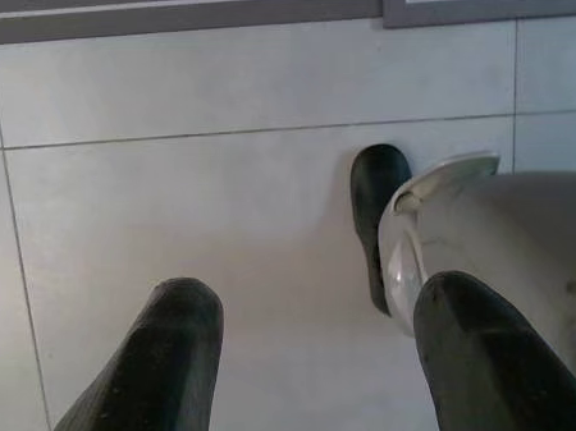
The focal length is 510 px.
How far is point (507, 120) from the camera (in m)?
0.561
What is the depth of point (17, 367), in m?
0.631
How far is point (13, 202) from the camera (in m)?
0.593
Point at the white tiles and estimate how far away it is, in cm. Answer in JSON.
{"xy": [192, 97], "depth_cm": 56.2}
